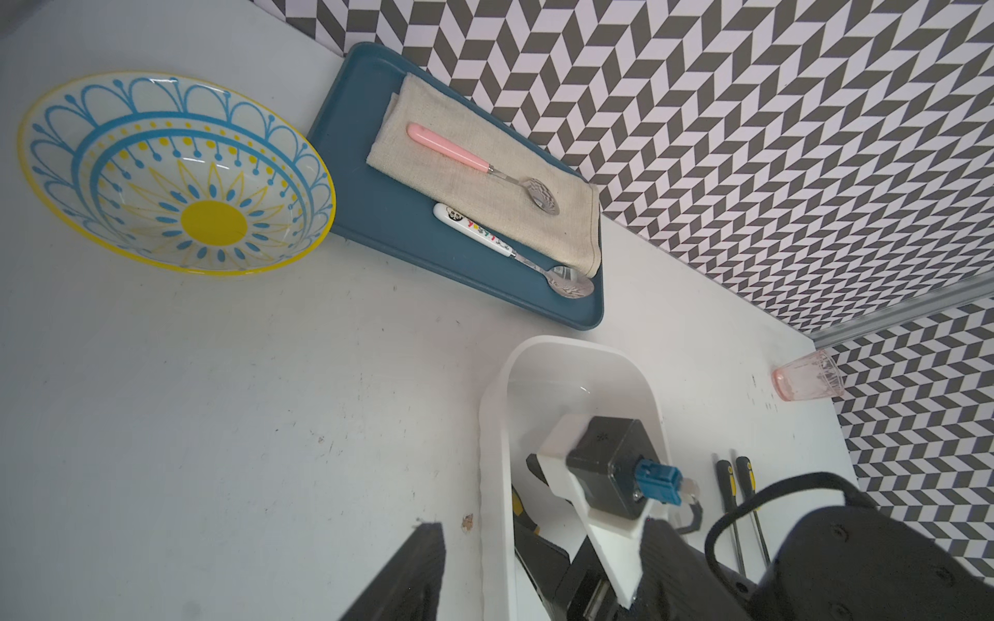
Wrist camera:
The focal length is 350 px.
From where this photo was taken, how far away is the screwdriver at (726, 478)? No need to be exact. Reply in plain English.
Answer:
The range from the camera to the screwdriver at (726, 478) is 446 millimetres.
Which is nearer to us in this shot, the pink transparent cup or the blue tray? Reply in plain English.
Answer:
Measured from the camera, the closer of the pink transparent cup and the blue tray is the blue tray.
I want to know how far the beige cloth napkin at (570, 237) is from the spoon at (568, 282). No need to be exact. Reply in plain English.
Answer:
Measured point to point, the beige cloth napkin at (570, 237) and the spoon at (568, 282) are 60 millimetres apart.
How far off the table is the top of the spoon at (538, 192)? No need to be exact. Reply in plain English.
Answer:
The top of the spoon at (538, 192) is 34 millimetres above the table.
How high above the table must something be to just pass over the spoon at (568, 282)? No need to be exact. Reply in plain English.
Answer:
The top of the spoon at (568, 282) is 24 millimetres above the table.
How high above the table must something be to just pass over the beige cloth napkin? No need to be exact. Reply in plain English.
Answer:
The top of the beige cloth napkin is 33 millimetres above the table.
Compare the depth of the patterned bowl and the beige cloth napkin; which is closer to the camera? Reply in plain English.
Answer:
In the comparison between the patterned bowl and the beige cloth napkin, the closer to the camera is the patterned bowl.
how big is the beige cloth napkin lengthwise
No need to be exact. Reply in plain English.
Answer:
Tip to tip, the beige cloth napkin measures about 272 millimetres.
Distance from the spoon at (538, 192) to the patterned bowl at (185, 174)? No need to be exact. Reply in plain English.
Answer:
As the crow flies, the patterned bowl at (185, 174) to the spoon at (538, 192) is 316 millimetres.
